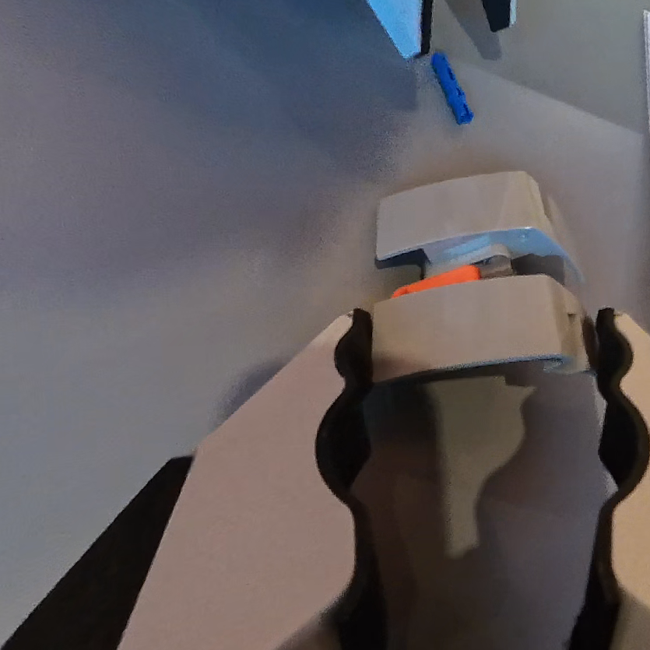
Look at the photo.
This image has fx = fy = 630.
- Which sits in front relative to the camera, the spot at pixel 6,387 or the spot at pixel 606,514?
- the spot at pixel 606,514
- From the camera's point of view, how much farther is the spot at pixel 420,387 than the spot at pixel 577,368 in cm?
- 2.8 cm
- Let me know whether the spot at pixel 219,568 is farther from the camera than 5 cm. (yes/no)
- yes
- Estimate how far the spot at pixel 89,135 lies from the spot at pixel 219,568 in the physical scene. [cm]
- 12.5 cm
- Depth reading at the spot at pixel 425,388 in cm?
- 15.7 cm
- So how far away from us is the spot at pixel 89,135 in this picture in cm?
- 17.3 cm
- Estimate the distance that separates the spot at pixel 577,368 and the spot at pixel 6,387. [cm]
- 11.7 cm
